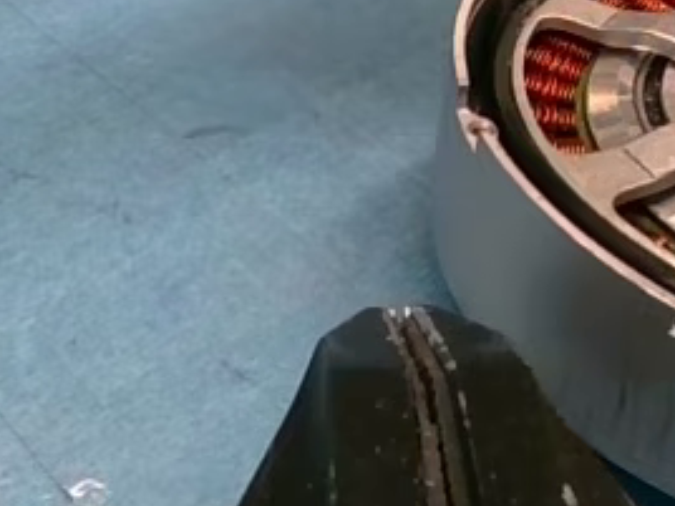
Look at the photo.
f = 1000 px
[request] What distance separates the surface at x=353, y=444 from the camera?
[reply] about 72 millimetres
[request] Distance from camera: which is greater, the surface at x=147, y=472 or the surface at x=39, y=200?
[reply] the surface at x=39, y=200
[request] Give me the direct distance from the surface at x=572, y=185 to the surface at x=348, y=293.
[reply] about 37 millimetres
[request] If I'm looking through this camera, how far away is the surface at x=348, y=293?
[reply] about 132 millimetres
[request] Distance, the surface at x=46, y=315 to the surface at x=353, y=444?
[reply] about 66 millimetres
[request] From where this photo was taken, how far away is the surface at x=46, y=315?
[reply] about 125 millimetres
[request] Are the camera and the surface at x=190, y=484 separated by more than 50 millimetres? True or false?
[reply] true
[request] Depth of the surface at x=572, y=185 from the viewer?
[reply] about 108 millimetres
